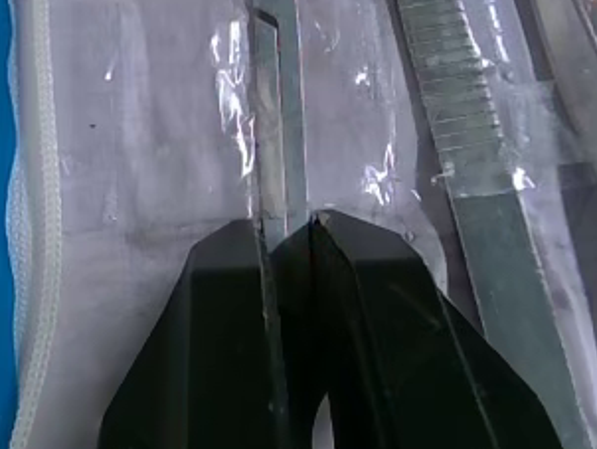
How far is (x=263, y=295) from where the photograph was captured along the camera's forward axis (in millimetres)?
73

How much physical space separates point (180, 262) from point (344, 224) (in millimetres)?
23

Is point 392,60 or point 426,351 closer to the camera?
point 426,351

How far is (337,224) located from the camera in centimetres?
9.1

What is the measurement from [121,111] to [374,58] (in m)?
0.037

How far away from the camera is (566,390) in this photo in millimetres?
100

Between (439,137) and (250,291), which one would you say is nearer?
(250,291)

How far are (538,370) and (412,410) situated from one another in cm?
4.2

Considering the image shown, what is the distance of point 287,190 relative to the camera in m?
0.104

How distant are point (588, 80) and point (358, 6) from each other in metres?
0.033

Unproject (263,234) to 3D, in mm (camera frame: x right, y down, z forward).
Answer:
(-5, 1, 102)

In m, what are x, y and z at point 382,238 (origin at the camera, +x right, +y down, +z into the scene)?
(0.009, 0.001, 0.087)

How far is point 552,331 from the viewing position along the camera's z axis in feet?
0.334

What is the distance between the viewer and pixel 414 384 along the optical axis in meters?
0.067

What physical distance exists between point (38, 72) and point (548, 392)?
3.05 inches

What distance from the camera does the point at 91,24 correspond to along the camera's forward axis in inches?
4.18

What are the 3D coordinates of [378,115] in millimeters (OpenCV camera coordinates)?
(11, -15, 109)

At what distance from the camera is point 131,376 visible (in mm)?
69

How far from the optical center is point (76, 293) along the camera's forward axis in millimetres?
96

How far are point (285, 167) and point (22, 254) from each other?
0.036m

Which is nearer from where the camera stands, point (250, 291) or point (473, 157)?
point (250, 291)
